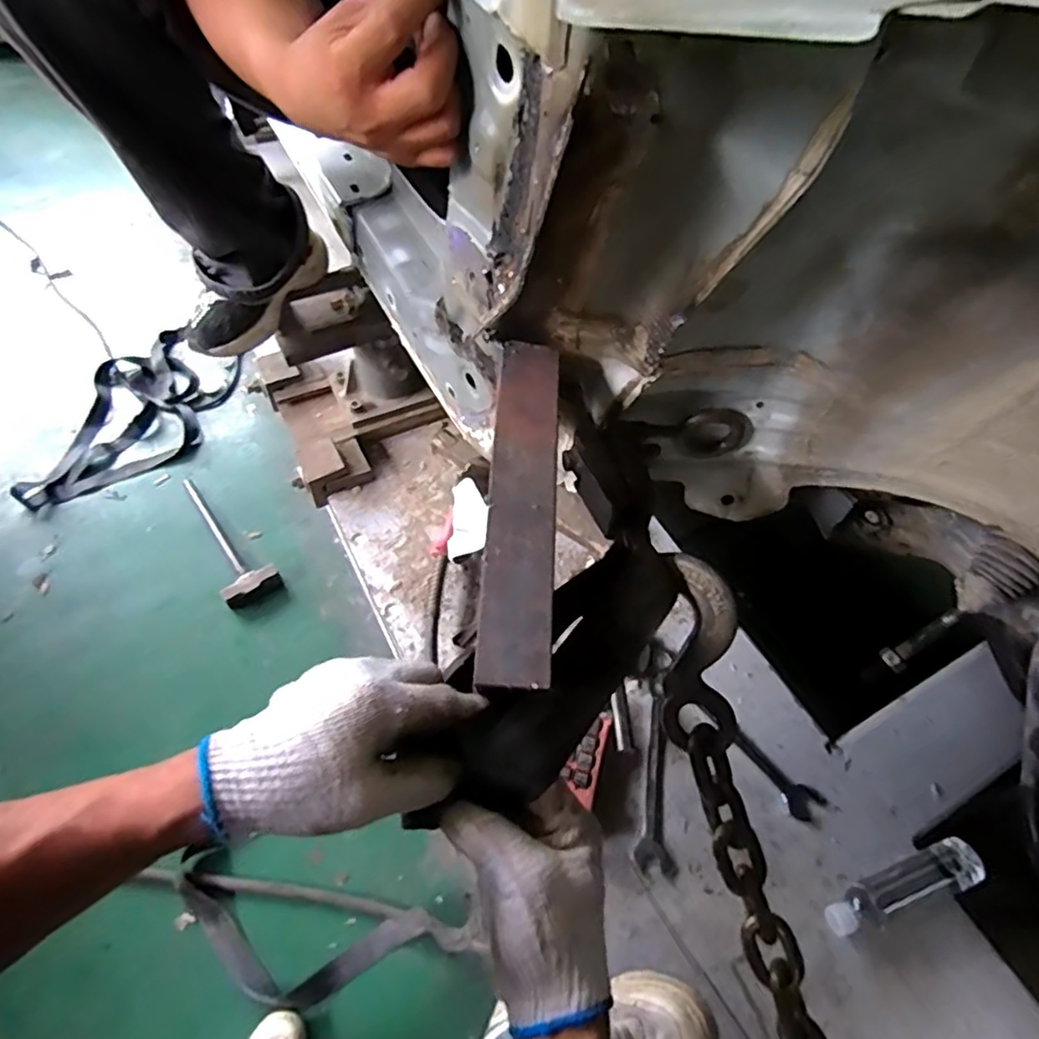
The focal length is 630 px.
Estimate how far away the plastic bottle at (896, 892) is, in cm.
78.0
